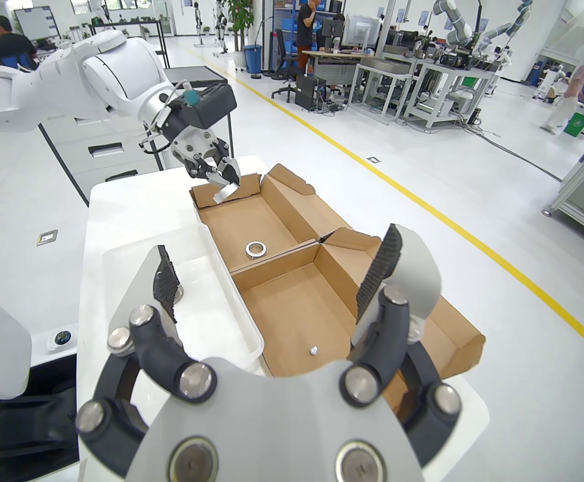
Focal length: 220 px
camera-to-pixel (x=456, y=366) distance:
0.4 m
camera range to pixel (x=335, y=69):
3.6 m
pixel (x=469, y=123) distance to camera:
3.5 m
pixel (x=232, y=216) depth (from camera):
0.6 m
